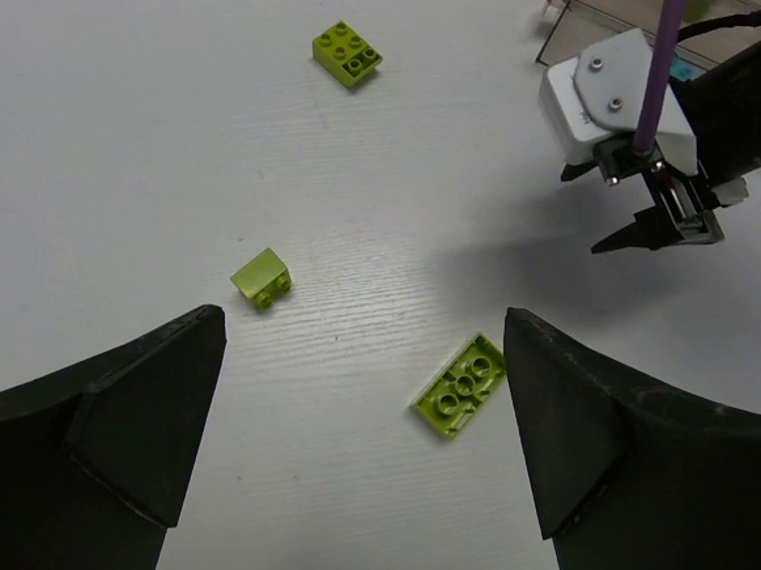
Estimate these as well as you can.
Q: How much space is there between your fingertips and the lime green brick seen at [341, 50] (cm)? Number only.
A: 30.3
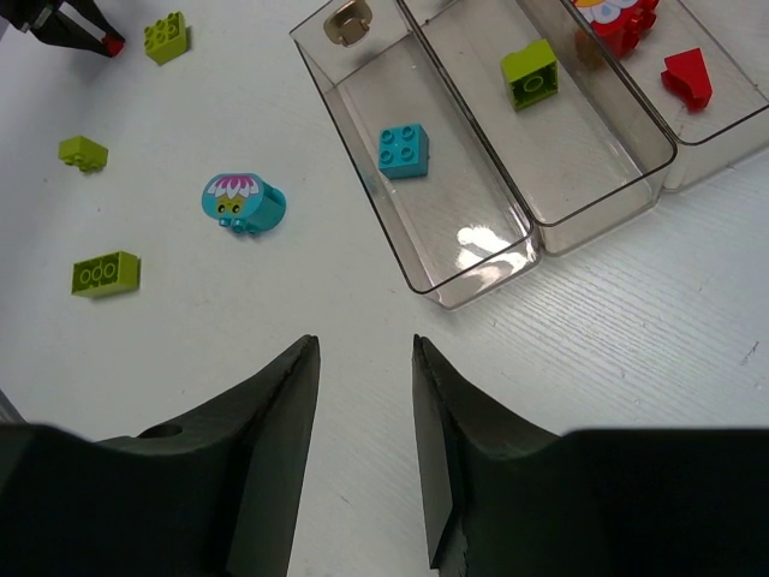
Q: How much space is there between your fingertips and the lime green brick seen at [108, 275] (cm)? Number only.
A: 38.2
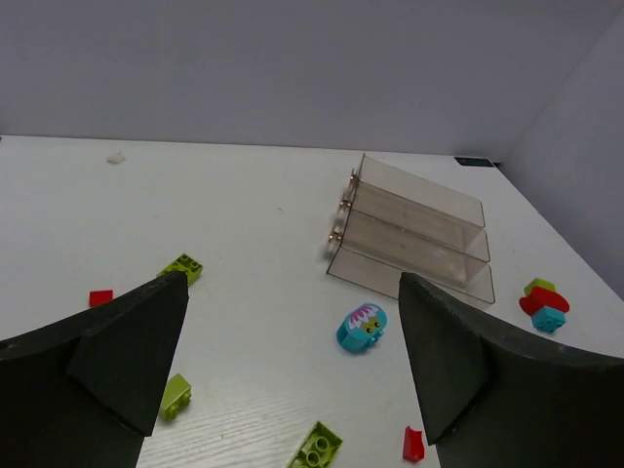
Q: How much space is there between your fingertips and the small red lego seen at [412, 443] (cm)? Number only.
A: 34.6
